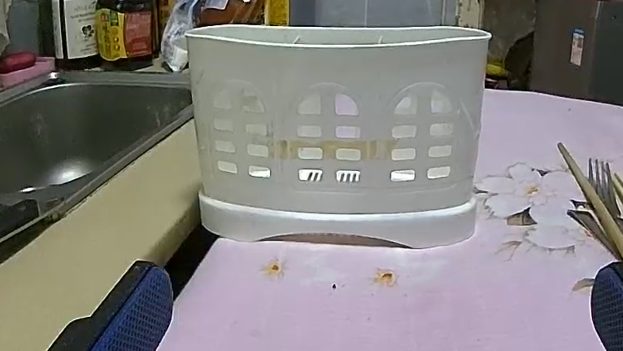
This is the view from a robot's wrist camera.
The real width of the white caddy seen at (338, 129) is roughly 0.18m.
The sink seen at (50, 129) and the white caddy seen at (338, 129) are 0.60m apart.
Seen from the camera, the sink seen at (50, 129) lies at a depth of 0.64m.
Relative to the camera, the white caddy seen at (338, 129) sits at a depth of 0.28m.
